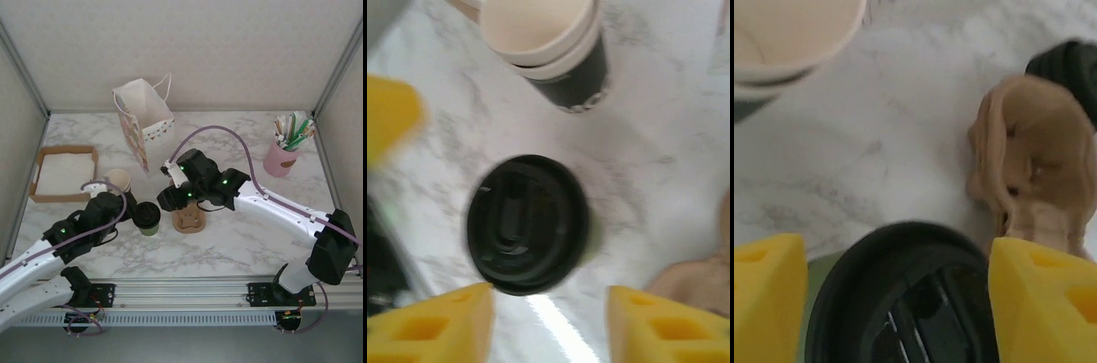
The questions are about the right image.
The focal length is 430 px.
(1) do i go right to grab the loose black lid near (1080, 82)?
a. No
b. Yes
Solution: b
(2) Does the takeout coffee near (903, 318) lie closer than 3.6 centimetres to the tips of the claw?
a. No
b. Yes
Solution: a
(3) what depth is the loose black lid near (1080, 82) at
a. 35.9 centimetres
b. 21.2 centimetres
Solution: a
